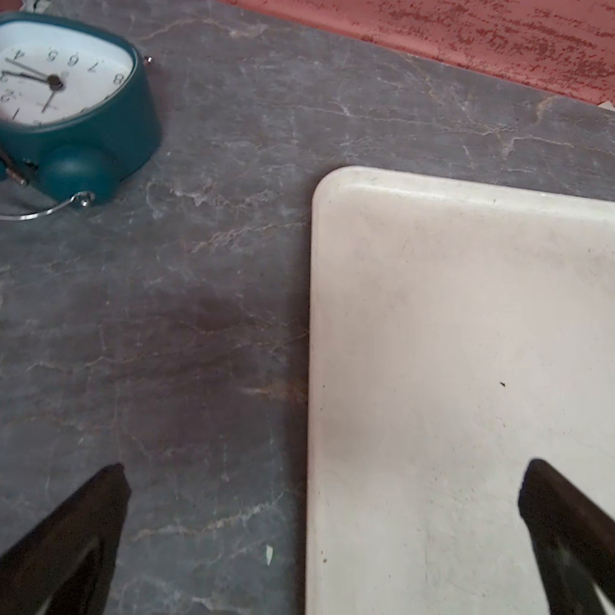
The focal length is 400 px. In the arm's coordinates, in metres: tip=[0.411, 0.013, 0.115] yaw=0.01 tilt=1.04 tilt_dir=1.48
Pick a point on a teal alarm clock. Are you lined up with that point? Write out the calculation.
Teal alarm clock: pixel (53, 77)
Going straight down, the gripper lands at: (280, 509)
Offset right in the picture ≈ -0.134 m
Offset up in the picture ≈ 0.182 m
Picture right, in the arm's axes = (cos(yaw), sin(yaw)) = (cos(0.01), sin(0.01)) = (1.000, 0.010)
Picture up, in the arm's axes = (-sin(yaw), cos(yaw)) = (-0.010, 1.000)
Move = offset right × picture right + offset up × picture up = -0.134 × (1.000, 0.010) + 0.182 × (-0.010, 1.000) = (-0.136, 0.181) m
Target = tip + move = (0.411, 0.013) + (-0.136, 0.181) = (0.275, 0.194) m
Length of the move = √((-0.136)² + 0.181²) = 0.226 m
Lined up (within 0.02 m)? 0.226 ≥ 0.02, so no
